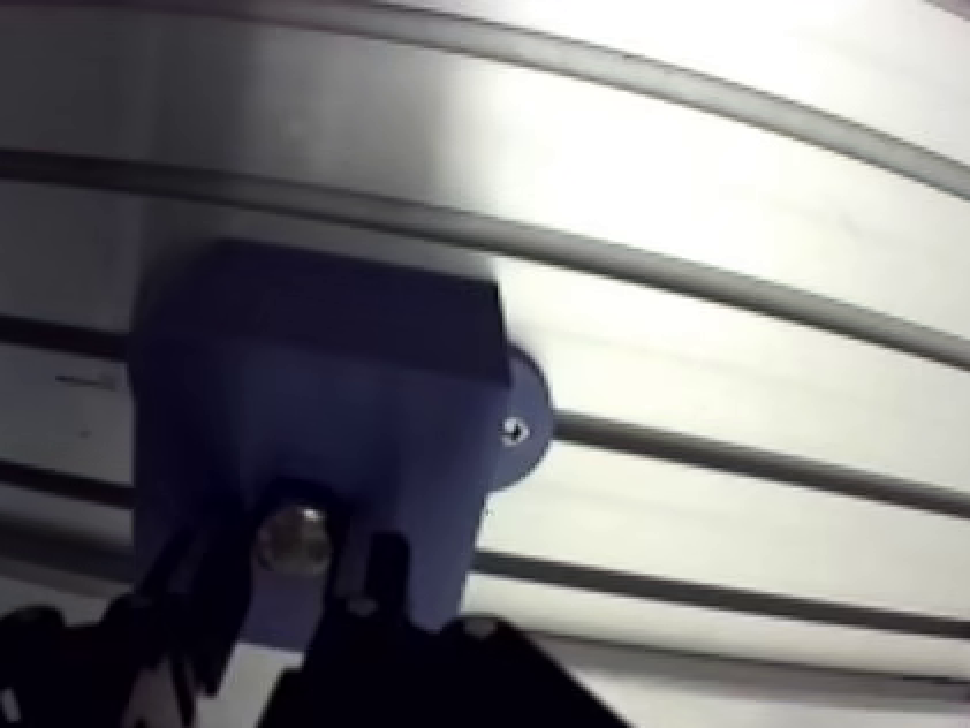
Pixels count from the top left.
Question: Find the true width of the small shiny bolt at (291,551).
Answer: 15 millimeters.

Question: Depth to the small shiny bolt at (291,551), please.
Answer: 175 millimeters.

